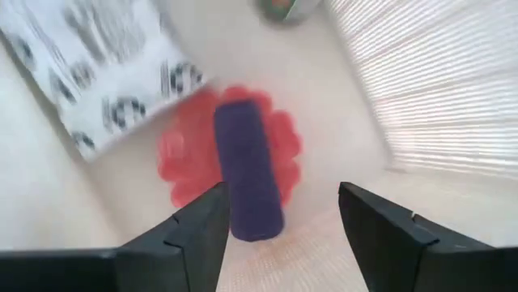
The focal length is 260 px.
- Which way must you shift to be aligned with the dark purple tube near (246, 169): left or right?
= left
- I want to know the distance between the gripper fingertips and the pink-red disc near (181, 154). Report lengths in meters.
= 0.144
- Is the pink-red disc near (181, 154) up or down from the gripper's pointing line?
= down
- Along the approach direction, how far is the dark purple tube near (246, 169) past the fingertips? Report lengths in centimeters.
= 9.7
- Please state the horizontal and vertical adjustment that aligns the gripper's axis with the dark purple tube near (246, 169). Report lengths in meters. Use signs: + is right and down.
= -0.025, 0.036
